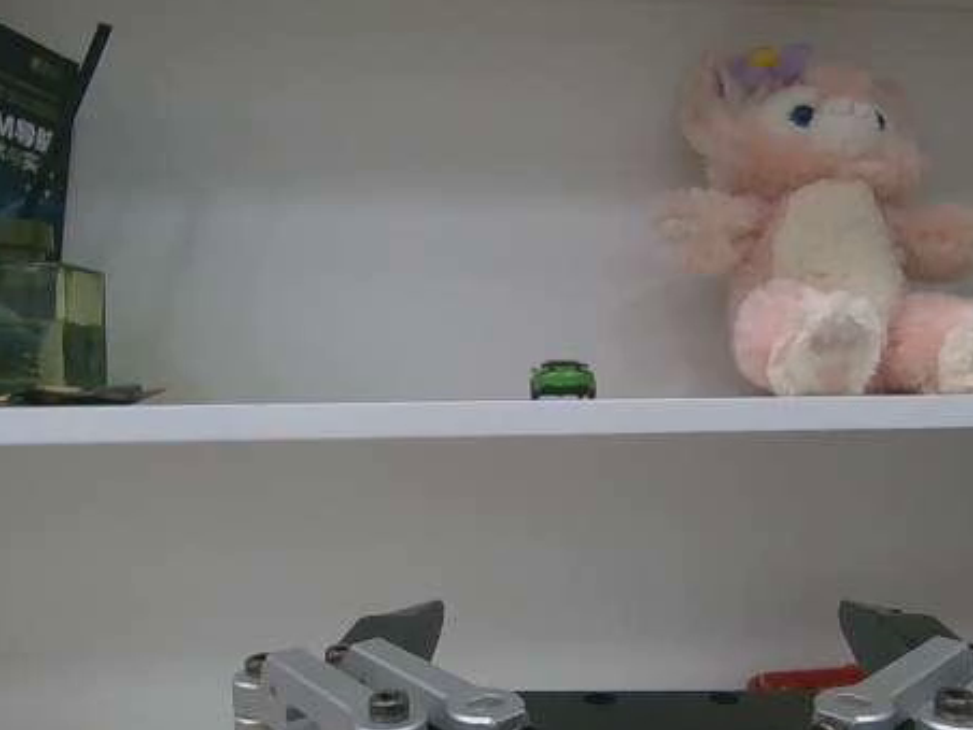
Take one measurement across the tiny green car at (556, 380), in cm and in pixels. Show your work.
True size ≈ 3.9 cm
Opposite edges: (530, 380), (595, 380)
Size in the image = 595 − 530 = 65 px
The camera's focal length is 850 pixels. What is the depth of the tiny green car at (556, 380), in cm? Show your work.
Distance from the camera = focal length × true size / size in the image = 850 × 3.9 / 65 = 51.0 cm
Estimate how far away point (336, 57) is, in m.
0.656
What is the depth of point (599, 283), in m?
0.685
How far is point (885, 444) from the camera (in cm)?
72.0
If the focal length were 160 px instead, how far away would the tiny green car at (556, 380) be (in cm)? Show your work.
Distance from the camera = focal length × true size / size in the image = 160 × 3.9 / 65 = 9.6 cm
